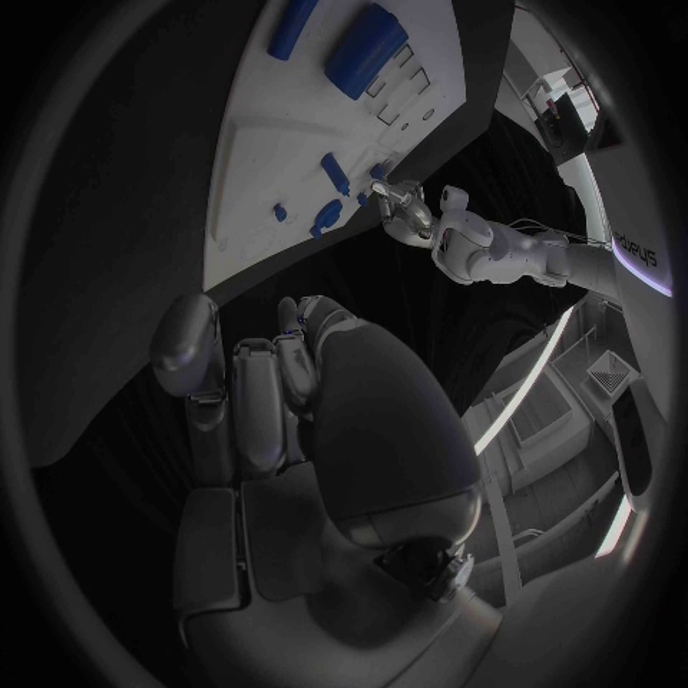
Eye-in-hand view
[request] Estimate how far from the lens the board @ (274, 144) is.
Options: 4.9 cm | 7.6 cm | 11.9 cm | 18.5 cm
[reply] 11.9 cm
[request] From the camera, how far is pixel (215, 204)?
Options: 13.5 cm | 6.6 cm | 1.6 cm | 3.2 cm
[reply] 13.5 cm
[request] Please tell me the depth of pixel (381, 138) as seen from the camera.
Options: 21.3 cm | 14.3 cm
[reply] 21.3 cm
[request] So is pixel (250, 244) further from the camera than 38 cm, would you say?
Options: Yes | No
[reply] No
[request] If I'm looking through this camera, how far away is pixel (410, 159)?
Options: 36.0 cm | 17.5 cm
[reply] 36.0 cm
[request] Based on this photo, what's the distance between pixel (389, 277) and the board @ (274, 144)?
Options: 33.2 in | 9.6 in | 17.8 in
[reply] 33.2 in
